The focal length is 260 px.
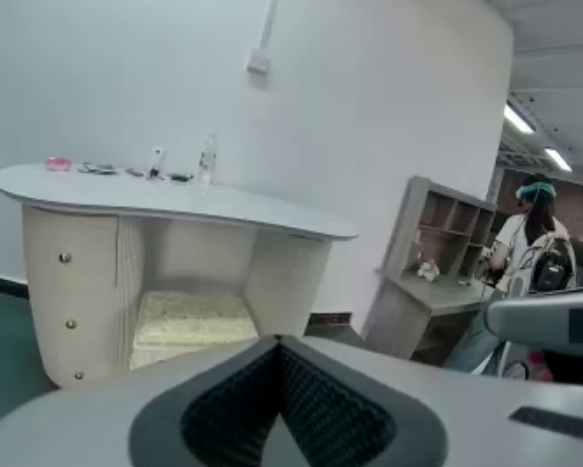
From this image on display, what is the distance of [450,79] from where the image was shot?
1.411 metres

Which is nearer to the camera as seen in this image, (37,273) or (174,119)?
(37,273)

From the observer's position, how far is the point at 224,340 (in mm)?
692

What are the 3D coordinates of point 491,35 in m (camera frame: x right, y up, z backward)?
(1.570, 1.474, -1.452)

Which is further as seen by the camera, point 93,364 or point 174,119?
point 174,119

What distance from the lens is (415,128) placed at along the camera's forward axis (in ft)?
4.625

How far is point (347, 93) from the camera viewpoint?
3.921ft

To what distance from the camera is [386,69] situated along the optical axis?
4.037 feet

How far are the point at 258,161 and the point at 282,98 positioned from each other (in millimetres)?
310

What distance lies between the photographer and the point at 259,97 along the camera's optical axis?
1060mm

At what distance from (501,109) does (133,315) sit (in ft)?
8.793

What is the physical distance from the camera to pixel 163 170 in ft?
3.312

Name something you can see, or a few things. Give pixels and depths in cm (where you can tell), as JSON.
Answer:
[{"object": "person", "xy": [534, 252]}, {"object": "stool", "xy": [189, 317], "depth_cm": 72.8}]

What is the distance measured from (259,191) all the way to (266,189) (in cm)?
3.4

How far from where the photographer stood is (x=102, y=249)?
595 mm

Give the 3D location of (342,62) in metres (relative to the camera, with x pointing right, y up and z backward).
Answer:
(0.260, 0.836, -1.136)

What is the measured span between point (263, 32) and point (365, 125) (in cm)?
67.4

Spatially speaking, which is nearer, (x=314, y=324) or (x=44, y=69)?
(x=44, y=69)
